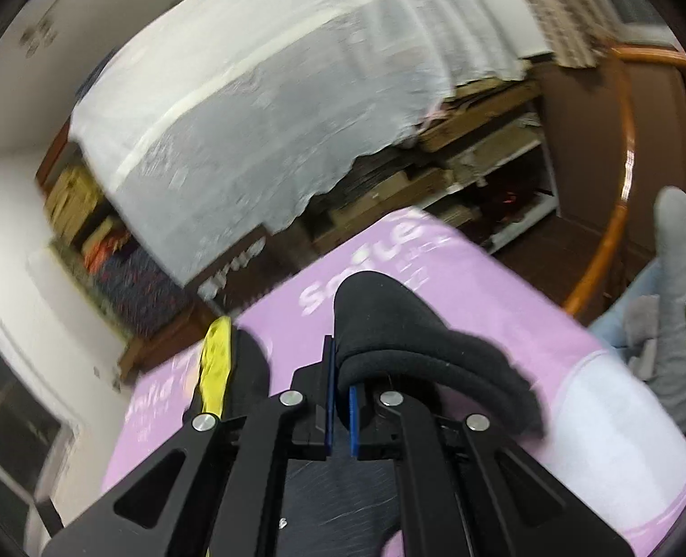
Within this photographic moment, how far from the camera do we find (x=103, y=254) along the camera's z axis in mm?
1112

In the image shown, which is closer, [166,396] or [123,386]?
[166,396]

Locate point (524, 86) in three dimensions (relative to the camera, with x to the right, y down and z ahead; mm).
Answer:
(827, -867, 819)

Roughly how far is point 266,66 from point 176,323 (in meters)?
1.24

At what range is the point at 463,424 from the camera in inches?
2.58

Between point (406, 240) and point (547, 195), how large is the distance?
148.9 centimetres

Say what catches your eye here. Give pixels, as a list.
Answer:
- black sleeve [401,337]

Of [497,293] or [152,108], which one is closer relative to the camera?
[497,293]

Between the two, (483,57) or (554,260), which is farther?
(554,260)

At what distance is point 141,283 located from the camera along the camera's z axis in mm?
1201

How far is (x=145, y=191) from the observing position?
2.820 feet

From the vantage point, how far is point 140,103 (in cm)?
71.1

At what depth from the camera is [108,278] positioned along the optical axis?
115.6 cm

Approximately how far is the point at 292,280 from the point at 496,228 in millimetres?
1232

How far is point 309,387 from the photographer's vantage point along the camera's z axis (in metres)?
0.09

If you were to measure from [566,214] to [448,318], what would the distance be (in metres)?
1.58

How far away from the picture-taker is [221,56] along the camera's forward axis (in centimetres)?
72.2

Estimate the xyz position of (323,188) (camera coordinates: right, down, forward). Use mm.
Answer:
(-75, -344, 1024)
